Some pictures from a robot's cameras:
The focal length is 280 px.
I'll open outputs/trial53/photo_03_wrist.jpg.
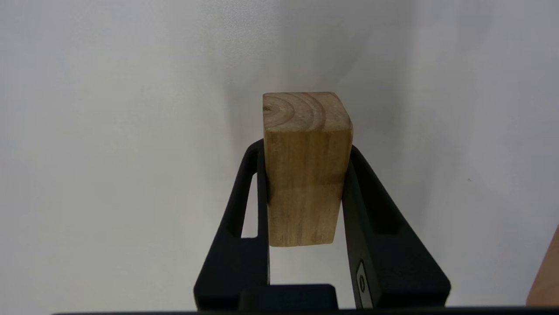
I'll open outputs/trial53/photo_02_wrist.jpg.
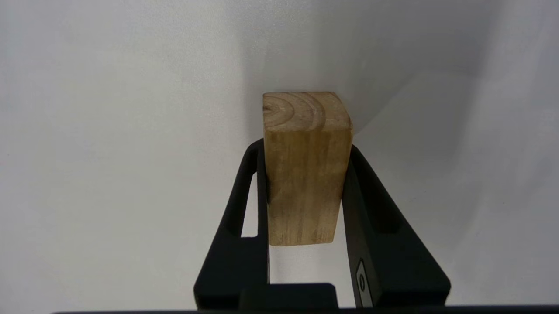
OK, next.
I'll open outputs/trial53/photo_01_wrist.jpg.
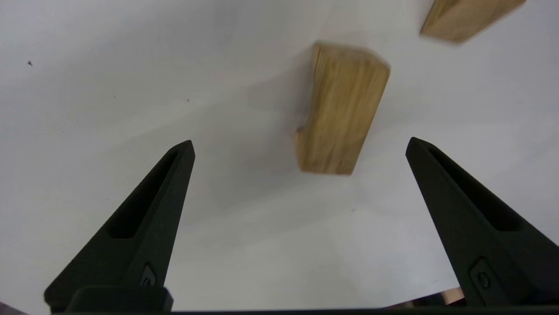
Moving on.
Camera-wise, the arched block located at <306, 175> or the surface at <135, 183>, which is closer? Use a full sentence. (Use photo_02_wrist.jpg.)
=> Of the arched block located at <306, 175> and the surface at <135, 183>, the lower depth value goes to the arched block located at <306, 175>.
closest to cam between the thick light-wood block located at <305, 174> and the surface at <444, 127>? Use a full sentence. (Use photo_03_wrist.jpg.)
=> In the depth comparison of the thick light-wood block located at <305, 174> and the surface at <444, 127>, the closer one is the thick light-wood block located at <305, 174>.
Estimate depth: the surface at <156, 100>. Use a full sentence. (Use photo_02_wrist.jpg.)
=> By my estimate, the surface at <156, 100> is 128 mm from the camera.
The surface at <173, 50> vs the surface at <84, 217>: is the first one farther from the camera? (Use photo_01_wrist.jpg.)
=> No
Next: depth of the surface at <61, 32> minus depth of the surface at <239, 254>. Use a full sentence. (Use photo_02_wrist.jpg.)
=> The front-to-back separation from the surface at <239, 254> back to the surface at <61, 32> is 50 mm.
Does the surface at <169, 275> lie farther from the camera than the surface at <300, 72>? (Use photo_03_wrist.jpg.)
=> Yes
